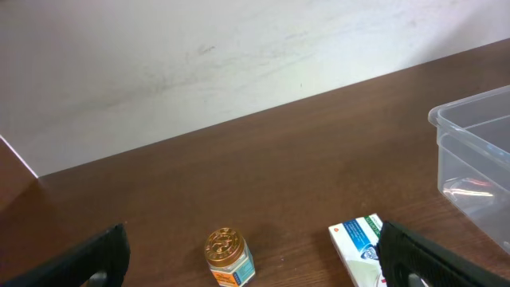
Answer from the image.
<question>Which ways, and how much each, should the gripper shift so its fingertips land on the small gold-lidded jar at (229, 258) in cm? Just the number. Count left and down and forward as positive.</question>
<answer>(2.4, 12.5, 9.5)</answer>
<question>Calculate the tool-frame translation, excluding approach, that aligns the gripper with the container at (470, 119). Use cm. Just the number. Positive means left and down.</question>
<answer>(-22.7, 2.4)</answer>
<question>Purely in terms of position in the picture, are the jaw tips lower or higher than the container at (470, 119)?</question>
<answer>lower</answer>
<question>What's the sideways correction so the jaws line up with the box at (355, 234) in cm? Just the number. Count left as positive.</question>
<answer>-9.5</answer>
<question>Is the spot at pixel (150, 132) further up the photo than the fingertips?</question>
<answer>yes</answer>
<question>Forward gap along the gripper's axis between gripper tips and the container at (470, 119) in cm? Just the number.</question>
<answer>18.3</answer>
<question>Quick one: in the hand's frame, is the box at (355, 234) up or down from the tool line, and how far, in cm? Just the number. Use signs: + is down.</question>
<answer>11.4</answer>
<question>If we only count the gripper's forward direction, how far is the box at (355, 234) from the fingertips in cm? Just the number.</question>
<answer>11.2</answer>
